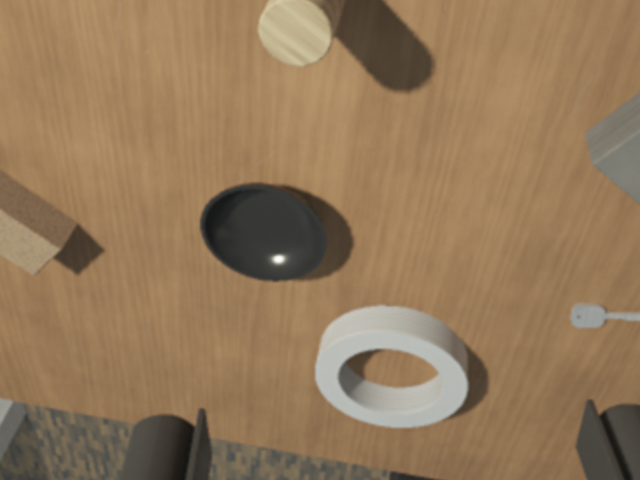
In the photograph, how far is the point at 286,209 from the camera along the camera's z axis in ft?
1.545

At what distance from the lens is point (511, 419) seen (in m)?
0.588

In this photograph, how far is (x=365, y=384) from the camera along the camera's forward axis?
1.905 ft

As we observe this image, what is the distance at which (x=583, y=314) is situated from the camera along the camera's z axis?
1.619 ft

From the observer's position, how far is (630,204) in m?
0.431

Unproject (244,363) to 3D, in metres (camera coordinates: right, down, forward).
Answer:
(-0.059, 0.096, 0.594)

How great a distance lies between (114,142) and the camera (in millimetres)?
462

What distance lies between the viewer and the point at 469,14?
1.206 feet

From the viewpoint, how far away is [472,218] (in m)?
0.457

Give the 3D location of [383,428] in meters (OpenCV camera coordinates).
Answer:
(0.052, 0.154, 0.624)
